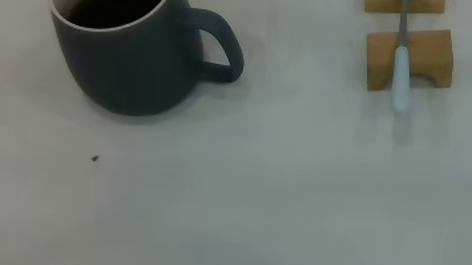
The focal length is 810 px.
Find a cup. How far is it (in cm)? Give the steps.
Pixel: (124, 63)
Opposite edges: (65, 58), (190, 4)
Apparent size = sqrt((190 - 65)^2 + (58 - 4)^2) = 136 px
True size: about 9.0 cm
Distance = focal length * true size / apparent size = 810 * 9.0 / 136 = 53.6 cm
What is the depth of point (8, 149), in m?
0.57
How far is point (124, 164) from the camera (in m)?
0.56
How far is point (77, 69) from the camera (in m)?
0.55
